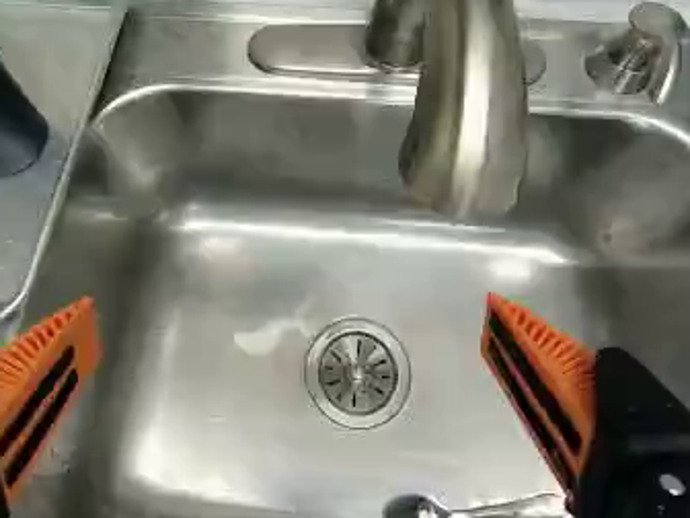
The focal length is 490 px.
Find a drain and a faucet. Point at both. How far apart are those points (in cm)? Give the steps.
Drain: at (356, 371), depth ≈ 54.0 cm
Faucet: at (442, 11), depth ≈ 20.2 cm
Gap across the image ≈ 26.8 cm
Depth gap = 54.0 - 20.2 = 33.8 cm
Straight-line distance = √(gap across the image² + depth gap²) = √(26.8² + 33.8²) = 43.1 cm
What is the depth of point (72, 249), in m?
0.412
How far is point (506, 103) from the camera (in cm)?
18.9
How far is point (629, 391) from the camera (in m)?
0.120
